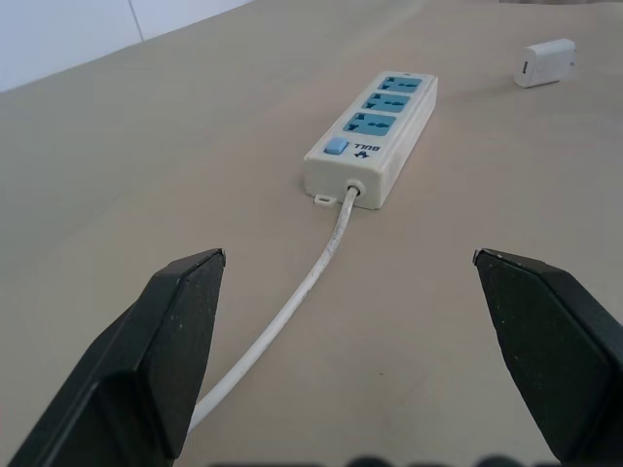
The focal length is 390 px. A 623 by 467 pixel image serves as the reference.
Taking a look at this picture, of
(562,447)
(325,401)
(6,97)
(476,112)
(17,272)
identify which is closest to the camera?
(562,447)

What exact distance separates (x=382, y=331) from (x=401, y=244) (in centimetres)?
6.7

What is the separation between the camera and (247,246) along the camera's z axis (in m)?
0.244

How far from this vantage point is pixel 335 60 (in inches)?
19.43

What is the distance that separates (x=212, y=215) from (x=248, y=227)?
0.102 ft

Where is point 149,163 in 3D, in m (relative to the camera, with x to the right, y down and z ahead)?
(-0.141, -0.062, 0.330)

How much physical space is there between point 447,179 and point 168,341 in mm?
260

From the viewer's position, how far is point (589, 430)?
0.062m

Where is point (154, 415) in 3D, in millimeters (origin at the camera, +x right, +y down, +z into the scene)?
(-26, 30, 62)

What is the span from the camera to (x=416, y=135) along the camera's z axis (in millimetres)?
319

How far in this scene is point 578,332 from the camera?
0.063 meters

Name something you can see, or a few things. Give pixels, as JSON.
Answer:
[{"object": "cord", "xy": [289, 308]}]

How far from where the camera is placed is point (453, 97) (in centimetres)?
38.8

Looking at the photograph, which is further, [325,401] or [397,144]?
[397,144]

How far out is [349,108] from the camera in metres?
0.307

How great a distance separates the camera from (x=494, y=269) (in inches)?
3.65

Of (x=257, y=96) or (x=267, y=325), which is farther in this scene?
(x=257, y=96)

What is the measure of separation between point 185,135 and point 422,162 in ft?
0.722
